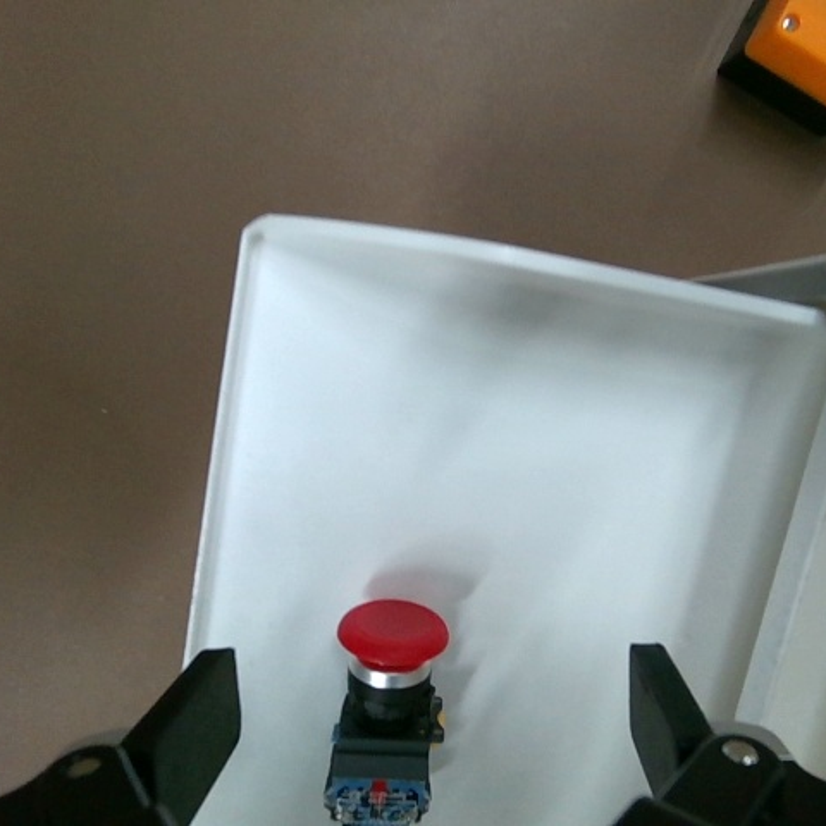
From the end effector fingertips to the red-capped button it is 6 centimeters.
